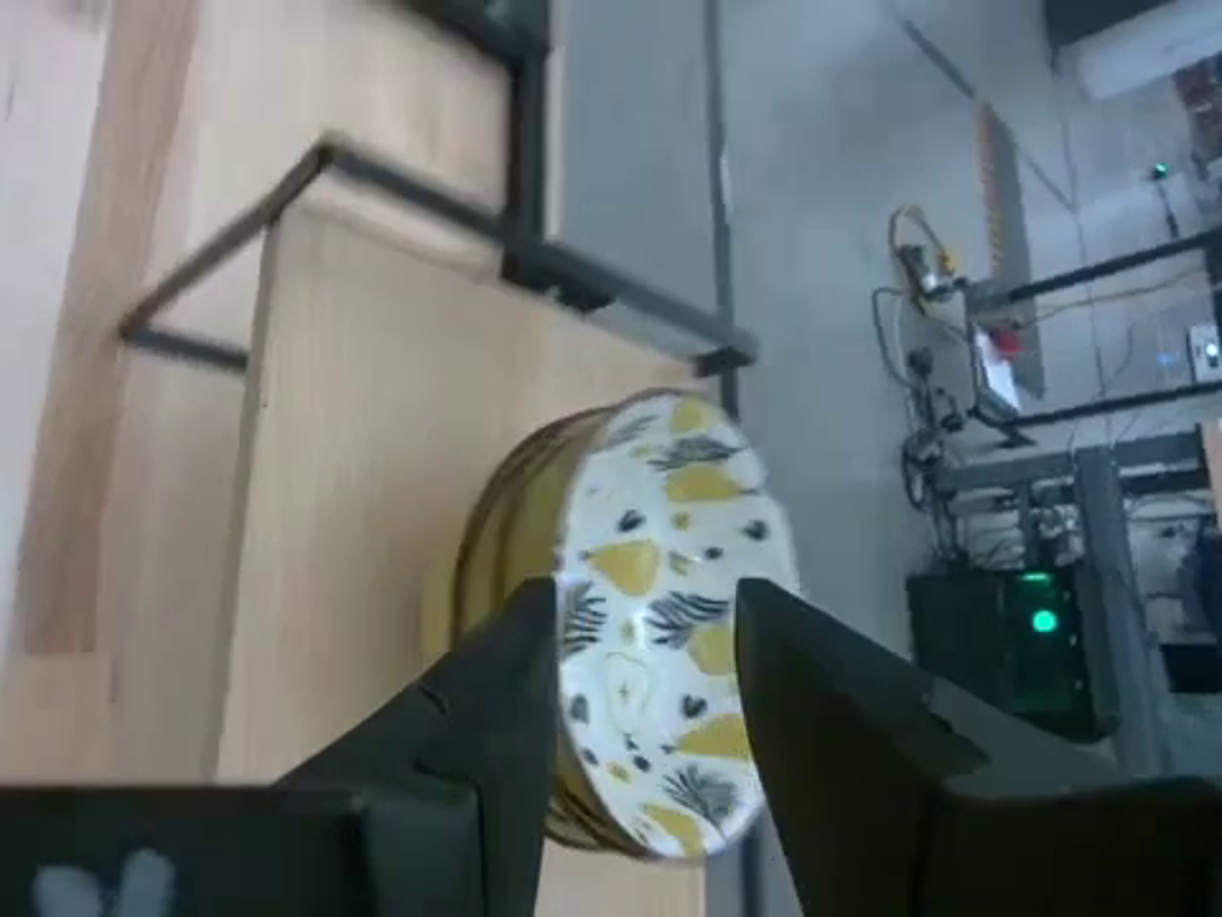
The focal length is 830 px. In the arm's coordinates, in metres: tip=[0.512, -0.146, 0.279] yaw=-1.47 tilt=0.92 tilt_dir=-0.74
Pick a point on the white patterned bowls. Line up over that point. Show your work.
White patterned bowls: pixel (668, 513)
Where the gripper would land: (59, 621)
Error right in the image: about 0.117 m
Error up in the image: about 0.032 m
Image right, in the arm's axes = (cos(yaw), sin(yaw)) = (cos(-1.47), sin(-1.47)) = (0.101, -0.995)
Image up, in the arm's axes = (-sin(yaw), cos(yaw)) = (0.995, 0.101)
Move = error right * image right + error up * image up = 0.117 * (0.101, -0.995) + 0.032 * (0.995, 0.101) = (0.044, -0.113) m
Target = tip + move = (0.512, -0.146) + (0.044, -0.113) = (0.556, -0.259) m
Distance to move = sqrt(0.044^2 + (-0.113)^2) = 0.121 m
Already lined up (within 0.02 m)? 0.121 >= 0.02, so no
